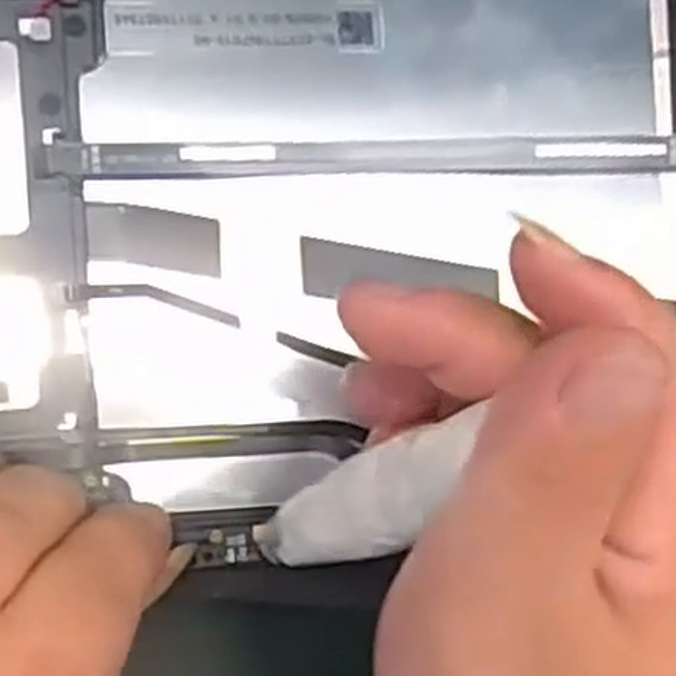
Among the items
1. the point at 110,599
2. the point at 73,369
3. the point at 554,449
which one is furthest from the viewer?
the point at 73,369

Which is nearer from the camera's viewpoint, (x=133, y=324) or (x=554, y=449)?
(x=554, y=449)

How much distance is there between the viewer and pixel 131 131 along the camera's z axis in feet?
0.785

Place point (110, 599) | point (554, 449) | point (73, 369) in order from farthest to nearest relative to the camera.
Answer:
1. point (73, 369)
2. point (110, 599)
3. point (554, 449)

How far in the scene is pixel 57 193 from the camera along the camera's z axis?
0.776 feet

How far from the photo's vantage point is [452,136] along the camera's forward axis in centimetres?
25.3

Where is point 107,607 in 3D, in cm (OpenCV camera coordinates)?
(-4.2, 4.9, 18.6)

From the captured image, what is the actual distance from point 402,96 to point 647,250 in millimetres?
68

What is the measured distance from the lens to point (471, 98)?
25.5cm

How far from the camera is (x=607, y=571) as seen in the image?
16.4 cm

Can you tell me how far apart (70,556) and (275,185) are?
0.099 m

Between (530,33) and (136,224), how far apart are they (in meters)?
0.102

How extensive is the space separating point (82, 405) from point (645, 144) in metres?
0.143

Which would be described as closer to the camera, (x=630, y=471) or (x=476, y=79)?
(x=630, y=471)

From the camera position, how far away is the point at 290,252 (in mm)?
245

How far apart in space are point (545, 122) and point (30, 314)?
126 mm

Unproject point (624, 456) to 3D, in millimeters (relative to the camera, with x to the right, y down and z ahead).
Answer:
(42, 18, 157)

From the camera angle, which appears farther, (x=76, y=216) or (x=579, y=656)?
(x=76, y=216)

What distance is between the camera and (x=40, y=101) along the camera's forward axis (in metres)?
0.237

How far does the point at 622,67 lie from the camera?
0.263 meters

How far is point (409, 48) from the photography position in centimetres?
25.4

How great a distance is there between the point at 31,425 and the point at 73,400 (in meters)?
0.011

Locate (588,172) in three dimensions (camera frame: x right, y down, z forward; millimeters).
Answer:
(58, -38, 259)
